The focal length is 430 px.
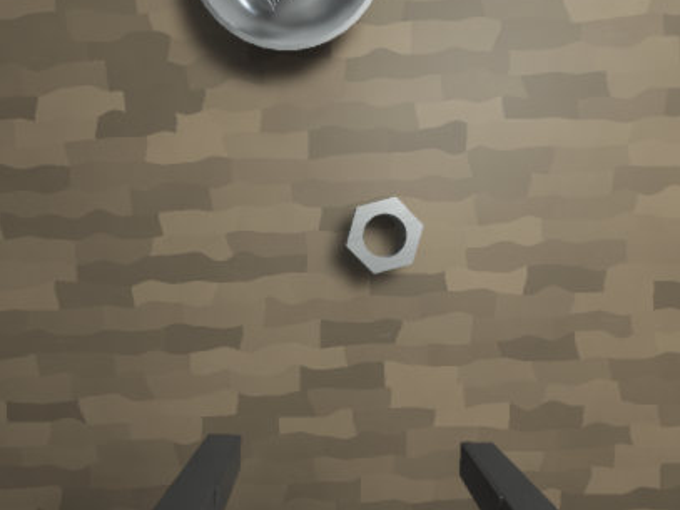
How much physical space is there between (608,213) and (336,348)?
0.603 feet

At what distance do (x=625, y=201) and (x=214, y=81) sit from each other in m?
0.256

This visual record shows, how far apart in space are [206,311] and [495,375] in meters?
0.183

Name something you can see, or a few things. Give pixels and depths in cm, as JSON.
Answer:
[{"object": "bowl", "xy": [304, 4], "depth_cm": 24.9}, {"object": "nut", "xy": [406, 234], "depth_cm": 24.1}]

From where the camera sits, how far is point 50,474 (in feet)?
0.846

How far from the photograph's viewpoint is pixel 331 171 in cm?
25.7

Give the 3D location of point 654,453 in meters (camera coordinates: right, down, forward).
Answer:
(0.198, 0.126, 0.274)

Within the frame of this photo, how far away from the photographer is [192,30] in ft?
0.821

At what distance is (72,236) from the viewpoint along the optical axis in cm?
25.2

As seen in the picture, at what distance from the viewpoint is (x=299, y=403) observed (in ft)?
0.862

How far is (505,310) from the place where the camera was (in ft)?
0.872

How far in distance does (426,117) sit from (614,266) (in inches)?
5.73

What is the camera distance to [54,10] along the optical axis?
24.6 cm

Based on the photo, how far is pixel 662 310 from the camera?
270 mm

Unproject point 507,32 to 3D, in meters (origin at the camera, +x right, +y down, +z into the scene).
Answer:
(0.097, -0.129, 0.259)
